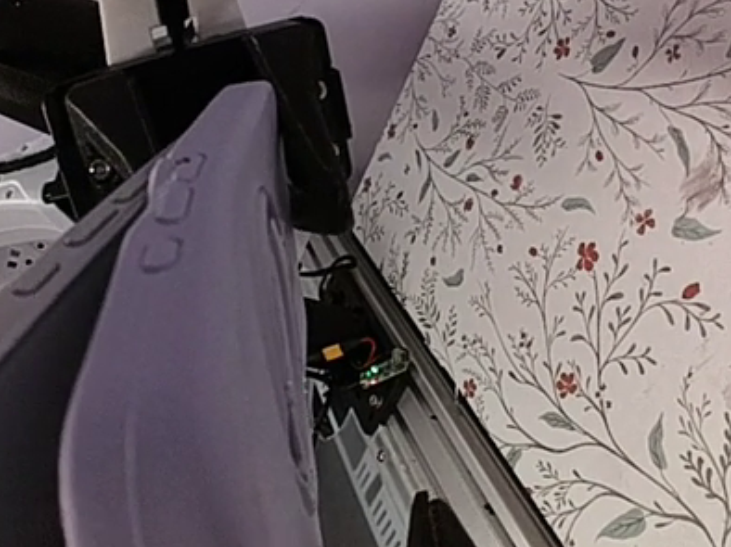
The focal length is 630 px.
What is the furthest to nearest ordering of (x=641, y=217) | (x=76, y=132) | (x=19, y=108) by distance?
1. (x=641, y=217)
2. (x=19, y=108)
3. (x=76, y=132)

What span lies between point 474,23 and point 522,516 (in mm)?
420

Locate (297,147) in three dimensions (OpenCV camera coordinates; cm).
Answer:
(-1.6, -3.0, 15.0)

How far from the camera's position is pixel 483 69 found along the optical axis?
51.6cm

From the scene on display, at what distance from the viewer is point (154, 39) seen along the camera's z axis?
18.8 centimetres

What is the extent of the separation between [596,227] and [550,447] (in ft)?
0.438

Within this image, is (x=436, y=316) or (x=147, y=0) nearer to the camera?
(x=147, y=0)

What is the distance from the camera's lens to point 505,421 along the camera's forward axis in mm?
394

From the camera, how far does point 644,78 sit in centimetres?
34.8

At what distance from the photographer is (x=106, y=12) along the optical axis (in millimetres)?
178

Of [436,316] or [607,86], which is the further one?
[436,316]

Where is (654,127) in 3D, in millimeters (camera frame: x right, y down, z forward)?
(169, -81, 335)

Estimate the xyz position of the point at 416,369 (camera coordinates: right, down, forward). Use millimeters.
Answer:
(41, 77, 503)

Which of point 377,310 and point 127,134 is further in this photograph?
point 377,310

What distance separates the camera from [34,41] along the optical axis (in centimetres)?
22.6

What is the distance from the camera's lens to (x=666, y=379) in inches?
11.60

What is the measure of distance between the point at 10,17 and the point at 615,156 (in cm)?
33.4

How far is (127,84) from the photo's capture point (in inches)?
6.61

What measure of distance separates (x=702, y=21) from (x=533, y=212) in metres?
0.170

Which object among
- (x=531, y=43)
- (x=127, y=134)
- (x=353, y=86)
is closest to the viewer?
(x=127, y=134)

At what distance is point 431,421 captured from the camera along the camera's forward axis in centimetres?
46.5

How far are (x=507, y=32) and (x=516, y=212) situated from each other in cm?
16.7

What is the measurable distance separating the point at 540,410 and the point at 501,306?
0.085 m
